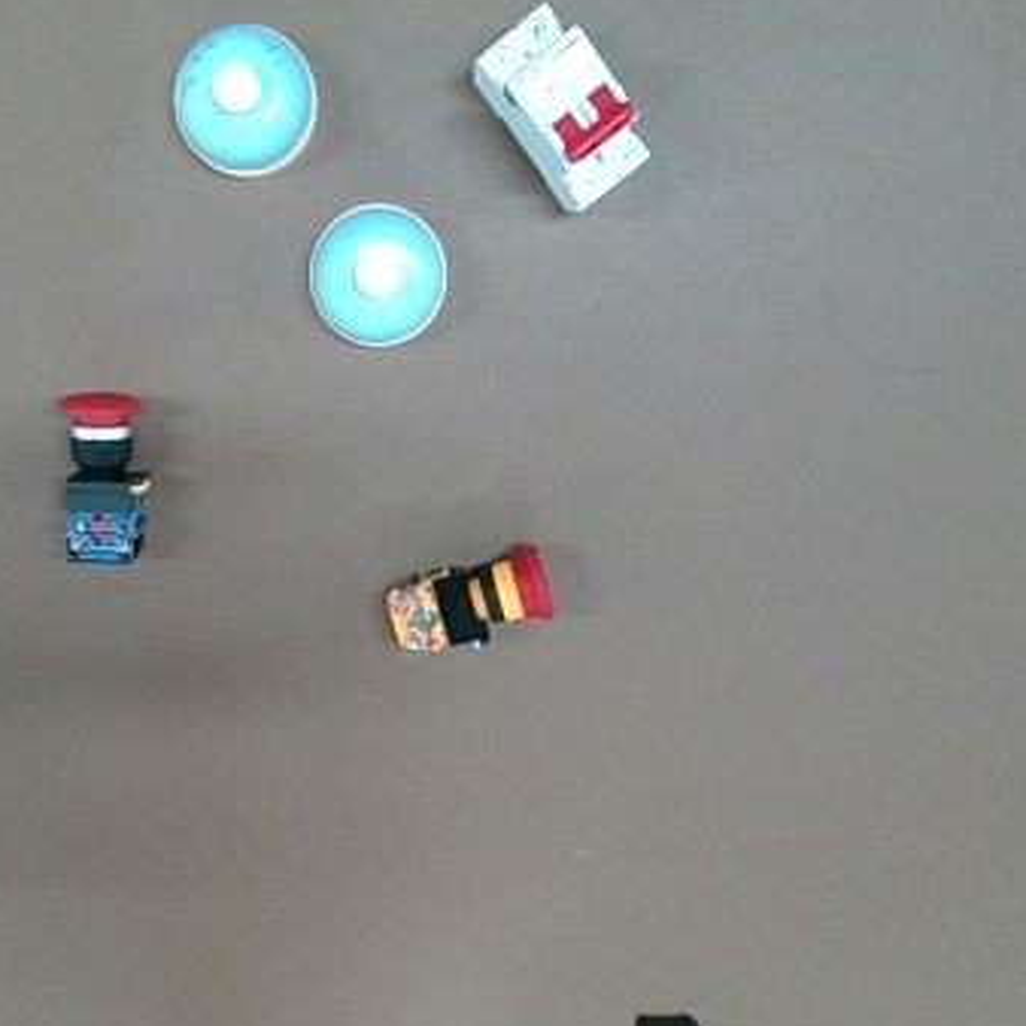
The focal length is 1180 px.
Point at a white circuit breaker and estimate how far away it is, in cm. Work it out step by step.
Location: (544, 74)
Edge pixels: (511, 34), (619, 182)
Apparent size = √((619 - 511)² + (182 - 34)²) = 183 px
Real size ≈ 7.5 cm
Depth = focal length · real size / apparent size = 1180 · 7.5 / 183 = 48.4 cm
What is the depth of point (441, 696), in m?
0.605
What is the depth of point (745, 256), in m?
0.546
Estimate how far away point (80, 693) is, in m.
0.608
